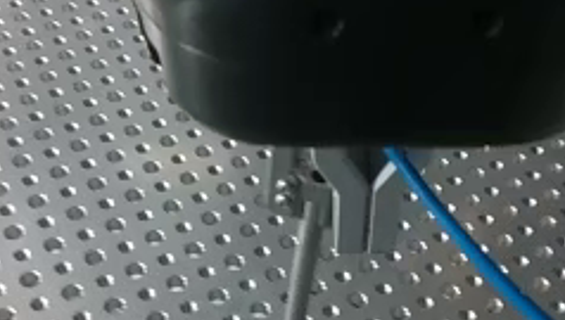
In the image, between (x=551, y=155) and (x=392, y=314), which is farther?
(x=551, y=155)

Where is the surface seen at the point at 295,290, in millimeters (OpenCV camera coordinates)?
(5, 47, 255)

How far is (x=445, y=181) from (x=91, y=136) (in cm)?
18.7

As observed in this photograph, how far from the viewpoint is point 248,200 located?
0.359 m

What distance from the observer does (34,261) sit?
328 millimetres

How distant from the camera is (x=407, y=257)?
342 millimetres

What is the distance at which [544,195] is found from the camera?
0.376m

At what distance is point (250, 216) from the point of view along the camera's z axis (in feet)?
1.157

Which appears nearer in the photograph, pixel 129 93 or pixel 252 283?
pixel 252 283

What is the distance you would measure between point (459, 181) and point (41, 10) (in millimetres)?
268

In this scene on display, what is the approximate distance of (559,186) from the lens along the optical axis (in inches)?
14.94

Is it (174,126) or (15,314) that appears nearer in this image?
(15,314)

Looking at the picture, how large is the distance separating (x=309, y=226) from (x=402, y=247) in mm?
131

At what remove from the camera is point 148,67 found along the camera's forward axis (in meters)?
0.420

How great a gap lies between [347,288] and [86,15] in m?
0.239

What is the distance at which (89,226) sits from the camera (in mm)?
343

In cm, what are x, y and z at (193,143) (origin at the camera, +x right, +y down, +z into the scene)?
(-4.7, -0.9, 38.3)

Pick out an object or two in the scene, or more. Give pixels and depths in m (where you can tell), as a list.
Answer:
- thin upright post (300, 285): 0.253 m
- blue cable (518, 299)
